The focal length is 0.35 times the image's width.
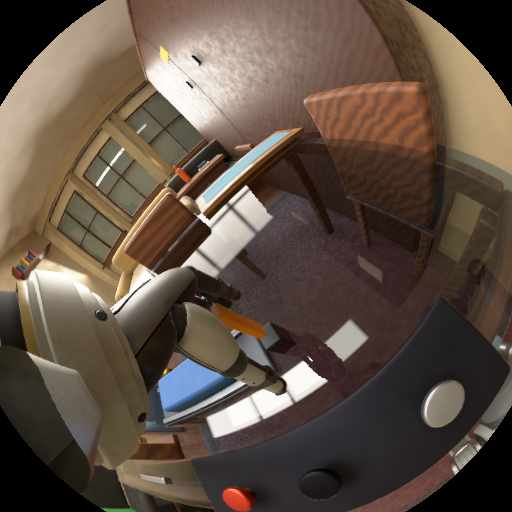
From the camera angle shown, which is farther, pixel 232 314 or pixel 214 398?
pixel 214 398

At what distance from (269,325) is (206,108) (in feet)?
6.611

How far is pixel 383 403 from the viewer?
4.04 inches

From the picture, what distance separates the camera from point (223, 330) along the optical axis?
0.255 ft

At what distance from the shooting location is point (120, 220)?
267.4 cm

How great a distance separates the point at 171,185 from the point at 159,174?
0.911 m

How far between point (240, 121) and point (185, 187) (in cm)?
119.1

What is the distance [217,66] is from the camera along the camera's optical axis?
2.080 feet

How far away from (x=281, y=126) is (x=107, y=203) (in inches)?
135.78

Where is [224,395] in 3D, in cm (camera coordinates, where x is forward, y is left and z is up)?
(20.2, 4.6, -20.3)

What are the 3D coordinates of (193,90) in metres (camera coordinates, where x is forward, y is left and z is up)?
(1.107, 0.596, 1.579)

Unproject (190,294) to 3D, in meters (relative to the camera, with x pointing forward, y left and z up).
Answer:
(0.089, 0.035, -0.020)

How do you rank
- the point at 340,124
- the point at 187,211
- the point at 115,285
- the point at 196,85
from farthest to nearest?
the point at 115,285, the point at 196,85, the point at 187,211, the point at 340,124

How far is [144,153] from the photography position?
242.8 centimetres

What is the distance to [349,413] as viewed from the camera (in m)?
0.117

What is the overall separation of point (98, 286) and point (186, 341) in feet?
14.887

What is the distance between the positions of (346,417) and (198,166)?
8.189 ft

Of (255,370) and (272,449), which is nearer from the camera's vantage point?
(255,370)

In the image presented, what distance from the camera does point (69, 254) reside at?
243.4cm

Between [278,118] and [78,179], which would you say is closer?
[278,118]

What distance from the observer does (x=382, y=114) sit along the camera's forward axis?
249 mm

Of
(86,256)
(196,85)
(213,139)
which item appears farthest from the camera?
(86,256)

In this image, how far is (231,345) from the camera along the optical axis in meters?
0.078
